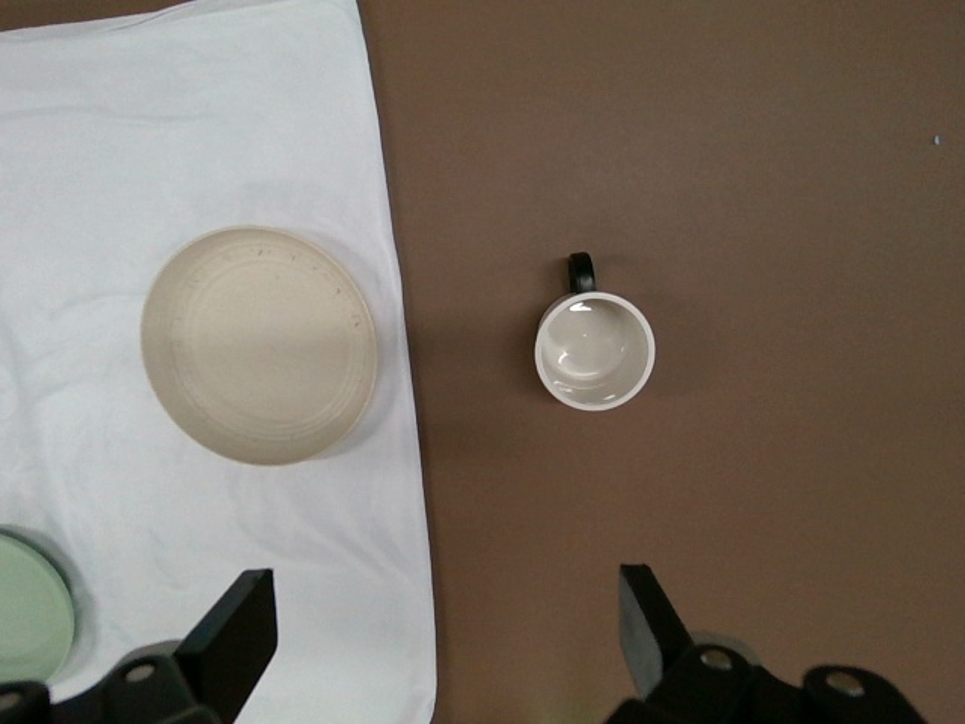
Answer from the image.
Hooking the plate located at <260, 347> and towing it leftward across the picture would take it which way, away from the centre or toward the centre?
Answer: away from the centre
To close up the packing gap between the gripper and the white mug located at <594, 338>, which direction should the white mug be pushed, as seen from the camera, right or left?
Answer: left
